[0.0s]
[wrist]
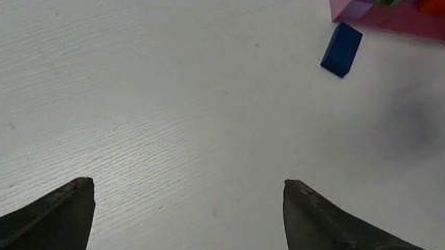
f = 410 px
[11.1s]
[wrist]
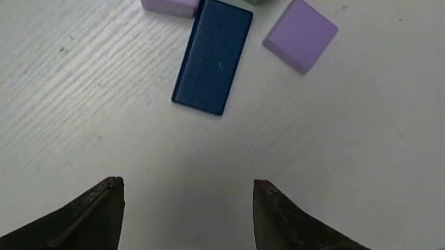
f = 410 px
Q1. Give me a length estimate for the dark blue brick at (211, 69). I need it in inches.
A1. 2.3

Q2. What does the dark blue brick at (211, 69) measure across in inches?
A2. 1.1

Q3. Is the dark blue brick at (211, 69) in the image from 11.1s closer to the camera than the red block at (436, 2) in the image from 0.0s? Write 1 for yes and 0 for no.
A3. 1

